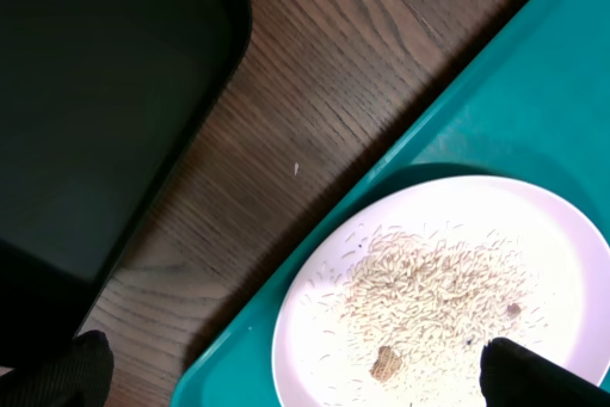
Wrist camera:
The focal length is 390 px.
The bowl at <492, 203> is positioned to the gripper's right.
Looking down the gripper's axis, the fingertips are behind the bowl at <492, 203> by 11 centimeters.
